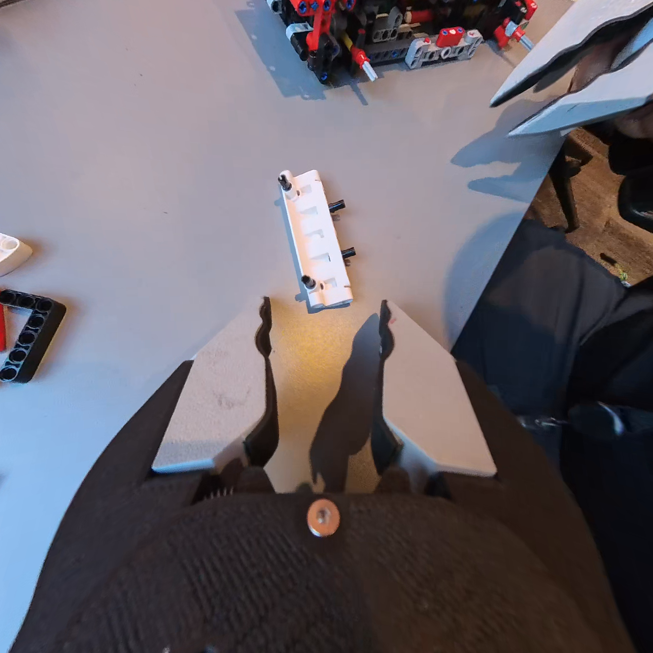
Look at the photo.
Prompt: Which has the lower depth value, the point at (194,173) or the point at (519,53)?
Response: point at (194,173)

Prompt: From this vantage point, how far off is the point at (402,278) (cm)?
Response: 17.4

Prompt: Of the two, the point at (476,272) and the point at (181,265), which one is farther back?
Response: point at (476,272)

